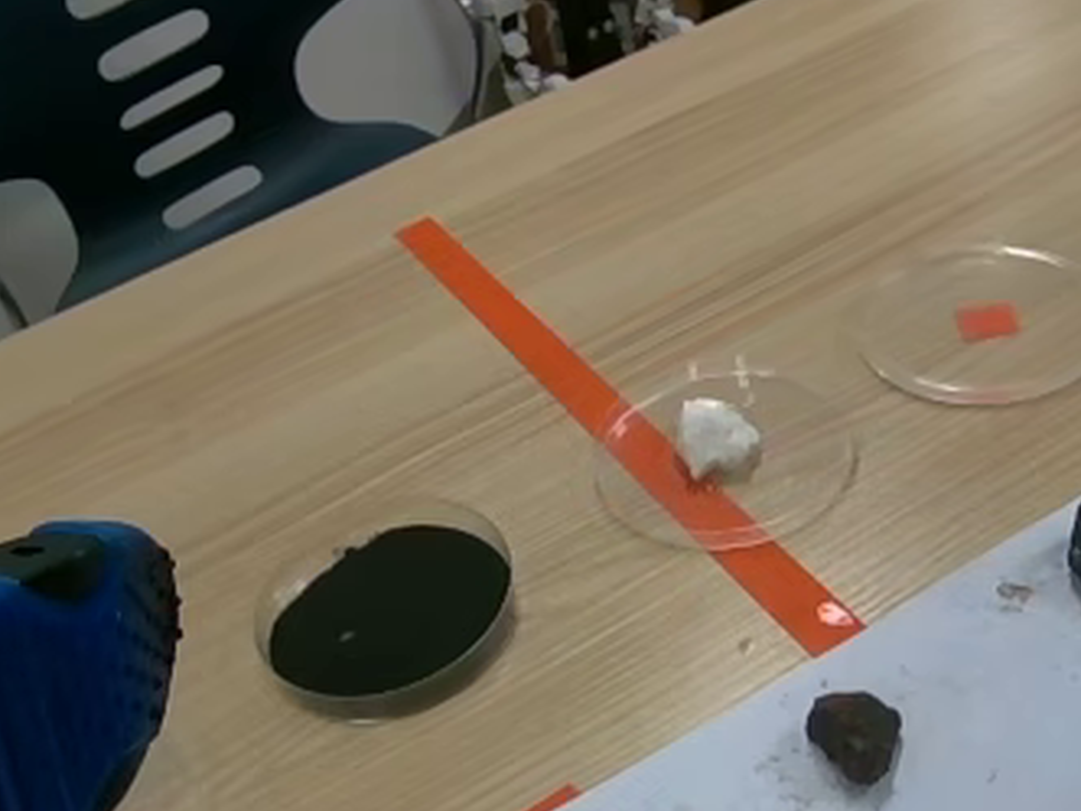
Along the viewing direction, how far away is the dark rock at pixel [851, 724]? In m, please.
About 0.35m.
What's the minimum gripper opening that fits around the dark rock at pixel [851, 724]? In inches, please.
roughly 1in
